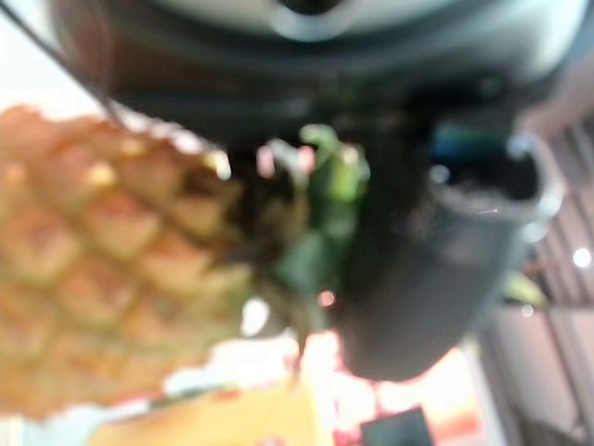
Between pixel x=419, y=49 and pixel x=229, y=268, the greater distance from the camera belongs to pixel x=229, y=268.
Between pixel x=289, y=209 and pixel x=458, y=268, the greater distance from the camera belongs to pixel x=289, y=209.
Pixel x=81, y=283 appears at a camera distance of 6.5 cm.
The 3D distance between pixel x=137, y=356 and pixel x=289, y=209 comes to 5.8 cm.
